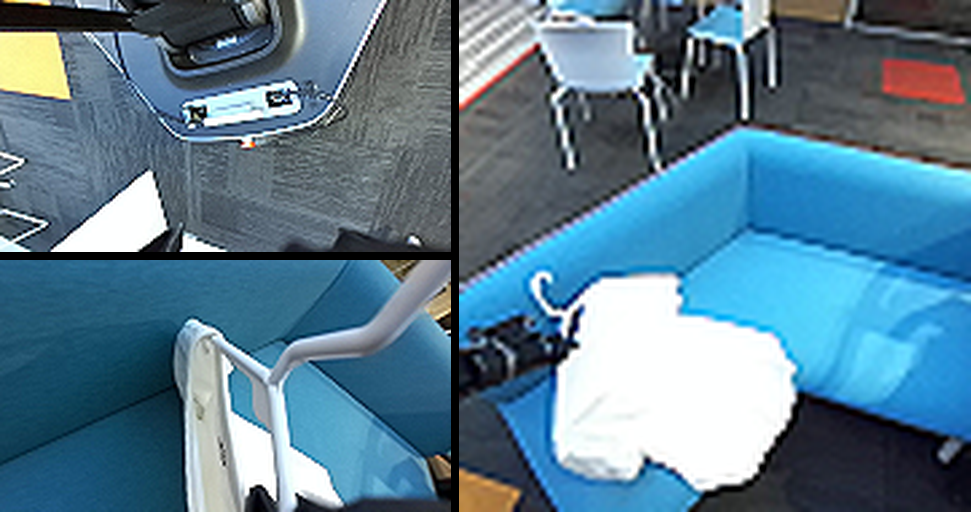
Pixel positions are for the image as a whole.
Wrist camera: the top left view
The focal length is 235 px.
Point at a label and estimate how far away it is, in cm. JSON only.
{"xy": [237, 108], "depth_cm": 41.0}
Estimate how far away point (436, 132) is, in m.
0.556
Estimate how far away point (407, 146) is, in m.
0.588
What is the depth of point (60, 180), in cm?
125.3
